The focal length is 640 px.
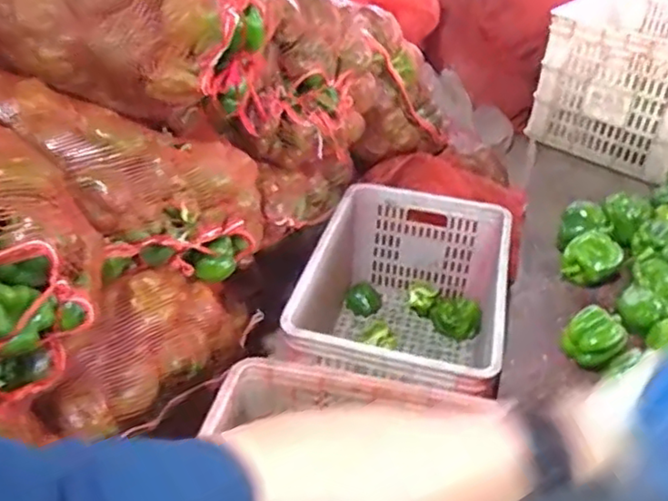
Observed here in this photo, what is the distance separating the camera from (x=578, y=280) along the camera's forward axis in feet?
3.321

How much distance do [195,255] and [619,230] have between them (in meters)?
0.702

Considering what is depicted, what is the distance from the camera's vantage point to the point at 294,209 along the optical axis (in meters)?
1.212

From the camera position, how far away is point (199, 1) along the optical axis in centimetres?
86.1

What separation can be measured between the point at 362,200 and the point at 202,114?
1.532 feet

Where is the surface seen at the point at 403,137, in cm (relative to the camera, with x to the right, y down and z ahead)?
(16.2, -26.1, 146.8)

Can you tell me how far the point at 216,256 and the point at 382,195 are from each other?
481 mm

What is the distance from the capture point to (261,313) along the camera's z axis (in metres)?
1.179

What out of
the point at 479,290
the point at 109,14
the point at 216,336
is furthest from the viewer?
the point at 479,290

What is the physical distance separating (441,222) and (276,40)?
20.41 inches

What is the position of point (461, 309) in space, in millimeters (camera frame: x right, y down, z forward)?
(271, 124, 1356)

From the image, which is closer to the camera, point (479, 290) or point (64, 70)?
point (64, 70)

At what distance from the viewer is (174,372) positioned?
3.169 feet

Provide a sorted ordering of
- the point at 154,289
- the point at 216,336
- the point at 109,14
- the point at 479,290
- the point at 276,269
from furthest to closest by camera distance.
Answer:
1. the point at 479,290
2. the point at 276,269
3. the point at 216,336
4. the point at 154,289
5. the point at 109,14

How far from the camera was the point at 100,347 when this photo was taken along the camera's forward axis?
862mm

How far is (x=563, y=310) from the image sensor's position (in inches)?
38.87

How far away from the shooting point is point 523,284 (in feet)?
3.309

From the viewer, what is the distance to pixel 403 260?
142.6 cm

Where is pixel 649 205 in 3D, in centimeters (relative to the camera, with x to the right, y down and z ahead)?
(54.5, -7.8, 109.2)

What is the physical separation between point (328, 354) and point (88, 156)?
0.445 m

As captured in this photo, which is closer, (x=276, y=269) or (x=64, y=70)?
(x=64, y=70)

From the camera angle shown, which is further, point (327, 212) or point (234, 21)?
point (327, 212)

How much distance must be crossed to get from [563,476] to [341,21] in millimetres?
976
